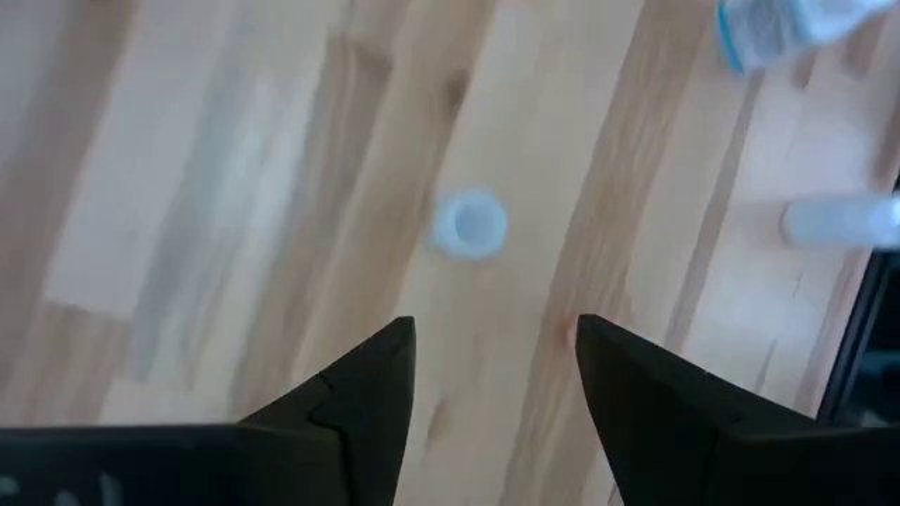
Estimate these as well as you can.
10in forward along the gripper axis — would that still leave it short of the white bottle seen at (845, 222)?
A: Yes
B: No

B

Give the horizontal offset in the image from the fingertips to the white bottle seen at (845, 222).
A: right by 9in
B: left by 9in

A

